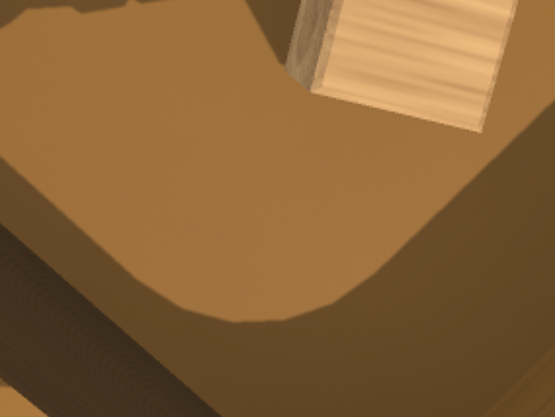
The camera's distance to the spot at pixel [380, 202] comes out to 0.192 meters.
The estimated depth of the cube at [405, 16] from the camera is 0.155 meters.
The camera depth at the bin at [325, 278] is 0.194 meters.
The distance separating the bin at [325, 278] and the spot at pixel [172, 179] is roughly 0.034 meters.
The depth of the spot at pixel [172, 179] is 0.185 meters.
